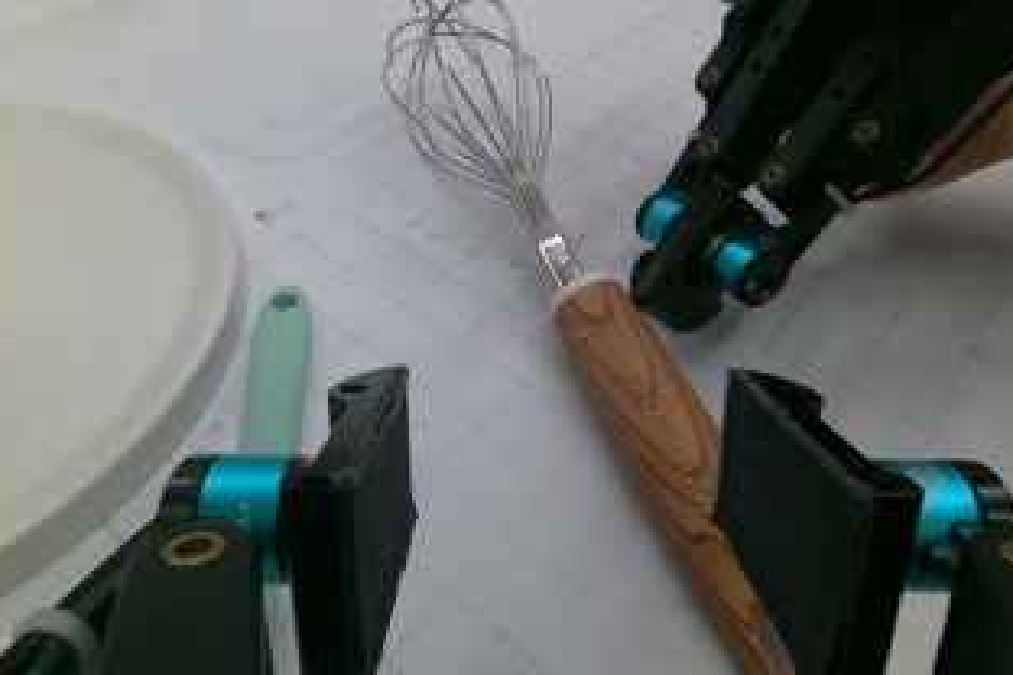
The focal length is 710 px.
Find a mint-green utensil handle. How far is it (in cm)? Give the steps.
Location: (280, 361)
Opposite edges: (252, 368), (307, 374)
Span in pixels = √((307 − 252)² + (374 − 368)²) = 55 px
Physical span ≈ 1.5 cm
Distance from the camera = focal length × physical span / span in pixels = 710 × 1.5 / 55 = 19.4 cm
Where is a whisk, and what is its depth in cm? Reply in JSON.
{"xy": [469, 89], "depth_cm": 29.9}
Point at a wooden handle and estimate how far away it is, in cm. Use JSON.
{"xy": [657, 420], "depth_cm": 16.6}
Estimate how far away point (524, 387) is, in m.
0.196
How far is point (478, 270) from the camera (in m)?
0.225
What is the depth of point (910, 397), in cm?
19.9
